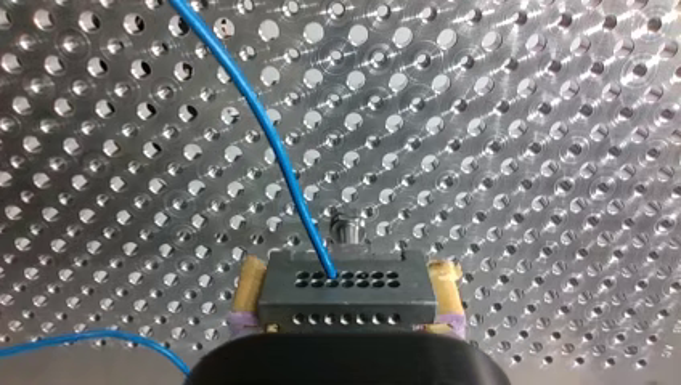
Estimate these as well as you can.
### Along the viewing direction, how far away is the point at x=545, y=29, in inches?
8.5 inches.

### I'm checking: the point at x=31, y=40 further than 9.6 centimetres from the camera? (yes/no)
Yes.

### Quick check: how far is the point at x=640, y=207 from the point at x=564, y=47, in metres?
0.099 metres.

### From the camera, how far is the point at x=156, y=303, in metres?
0.289 metres.

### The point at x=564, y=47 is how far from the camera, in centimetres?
22.0 centimetres.

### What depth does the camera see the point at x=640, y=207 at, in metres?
0.256 metres.

